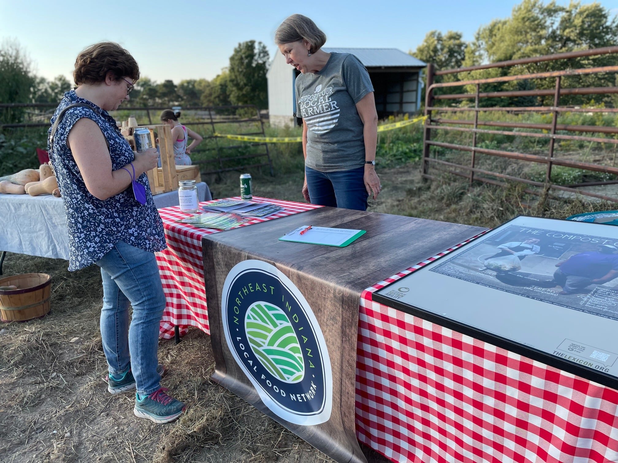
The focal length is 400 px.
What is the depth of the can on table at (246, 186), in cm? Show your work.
Edge pixels: (245, 173), (246, 199)
Real size ≈ 17.3 cm
Size in the image = √((246 - 245)² + (199 - 173)²) = 26 px
Distance from the camera = focal length × real size / size in the image = 400 × 17.3 / 26 = 266.2 cm
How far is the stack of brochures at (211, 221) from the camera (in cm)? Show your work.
Edge pixels: (178, 220), (243, 223)
Real size ≈ 36.7 cm
Size in the image = √((243 - 178)² + (223 - 220)²) = 65 px
Distance from the camera = focal length × real size / size in the image = 400 × 36.7 / 65 = 225.8 cm
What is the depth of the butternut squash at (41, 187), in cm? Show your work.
Edge pixels: (26, 192), (57, 182)
Real size ≈ 25.5 cm
Size in the image = √((57 - 26)² + (192 - 182)²) = 33 px
Distance from the camera = focal length × real size / size in the image = 400 × 25.5 / 33 = 309.1 cm
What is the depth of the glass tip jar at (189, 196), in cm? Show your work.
Edge pixels: (186, 179), (190, 213)
Real size ≈ 19.9 cm
Size in the image = √((190 - 186)² + (213 - 179)²) = 34 px
Distance from the camera = focal length × real size / size in the image = 400 × 19.9 / 34 = 234.1 cm
